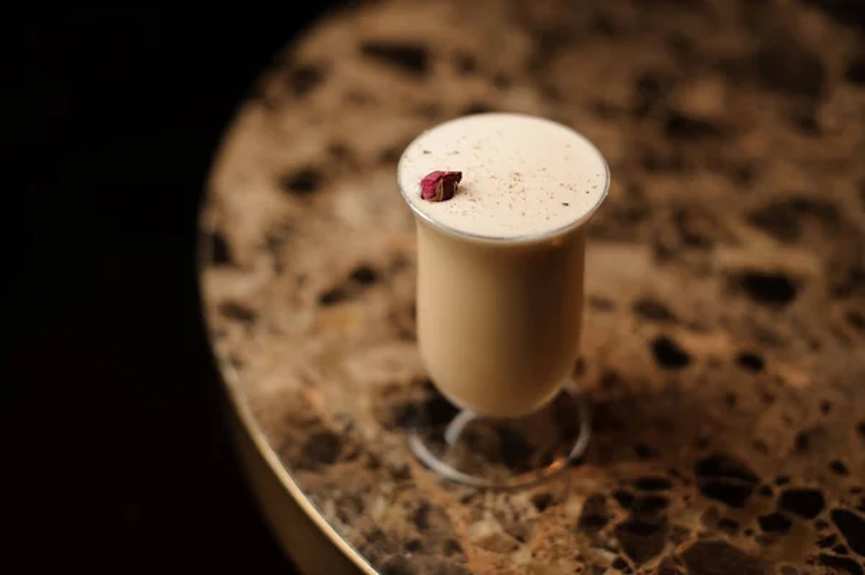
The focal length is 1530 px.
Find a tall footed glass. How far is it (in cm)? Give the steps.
Pixel: (500, 293)
Edge pixels: (500, 486), (503, 114)
Apparent size = √((503 − 500)² + (486 − 114)²) = 372 px
Real size ≈ 13.6 cm
Depth = focal length × real size / apparent size = 1530 × 13.6 / 372 = 55.9 cm
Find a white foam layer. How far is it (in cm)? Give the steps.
Pixel: (506, 175)
Edge pixels: (398, 169), (609, 182)
Apparent size = √((609 − 398)² + (182 − 169)²) = 211 px
Real size ≈ 7.5 cm
Depth = focal length × real size / apparent size = 1530 × 7.5 / 211 = 54.4 cm
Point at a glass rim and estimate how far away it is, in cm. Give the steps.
Pixel: (524, 235)
Edge pixels: (414, 212), (609, 188)
Apparent size = √((609 − 414)² + (212 − 188)²) = 196 px
Real size ≈ 6.6 cm
Depth = focal length × real size / apparent size = 1530 × 6.6 / 196 = 51.5 cm
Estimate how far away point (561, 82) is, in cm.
79.2
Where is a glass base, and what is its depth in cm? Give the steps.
Pixel: (502, 443)
Edge pixels: (411, 448), (588, 435)
Apparent size = √((588 − 411)² + (448 − 435)²) = 177 px
Real size ≈ 7.1 cm
Depth = focal length × real size / apparent size = 1530 × 7.1 / 177 = 61.4 cm
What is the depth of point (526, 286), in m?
0.546
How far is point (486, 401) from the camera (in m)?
0.586
